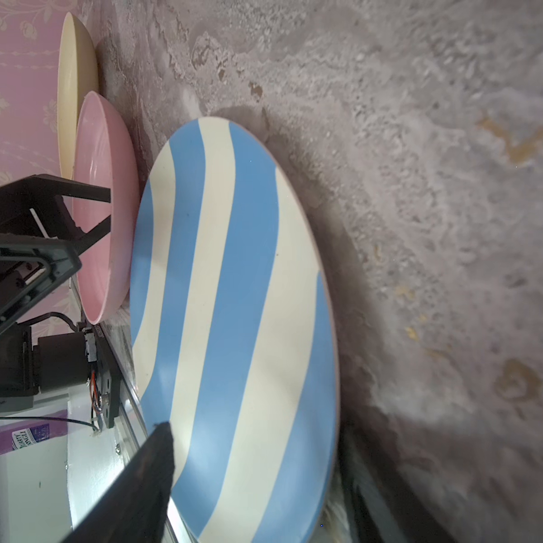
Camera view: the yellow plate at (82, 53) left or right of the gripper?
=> Pretty sure it's left.
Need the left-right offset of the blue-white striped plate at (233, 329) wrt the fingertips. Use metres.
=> Roughly 0.010 metres left for the blue-white striped plate at (233, 329).
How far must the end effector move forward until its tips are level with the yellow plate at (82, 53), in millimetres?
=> Roughly 325 millimetres.
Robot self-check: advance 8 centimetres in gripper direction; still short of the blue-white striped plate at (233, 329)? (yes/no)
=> No
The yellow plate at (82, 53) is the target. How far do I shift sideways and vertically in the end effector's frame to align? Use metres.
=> To center the yellow plate at (82, 53) on the tool axis, the gripper moves 0.188 metres left and 0.133 metres up.
